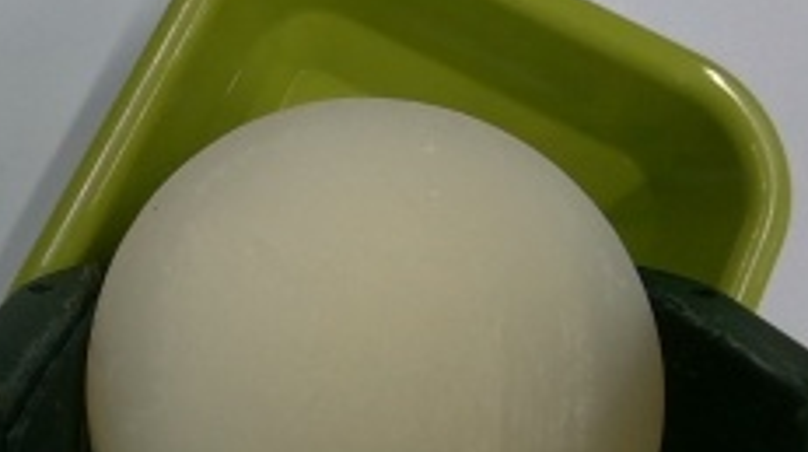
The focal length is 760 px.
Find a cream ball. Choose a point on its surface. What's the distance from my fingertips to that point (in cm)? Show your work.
Where the fingertips would meet: pixel (358, 317), depth ~ 11.4 cm
Cream ball: pixel (379, 383), depth ~ 7.3 cm
Forward = object depth - fingertip depth = 7.3 - 11.4 = -4.1 cm
Right of the fingertips ~ -0.1 cm
Down from the fingertips ~ 0.4 cm
Distance = sqrt(forward**2 + right**2 + down**2) = sqrt((-4.1)**2 + (-0.1)**2 + 0.4**2) = 4.1 cm
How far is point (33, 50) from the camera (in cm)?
14.3
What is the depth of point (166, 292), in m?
0.077
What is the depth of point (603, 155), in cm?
12.8
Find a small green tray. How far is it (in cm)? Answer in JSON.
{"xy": [341, 1], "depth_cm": 12.7}
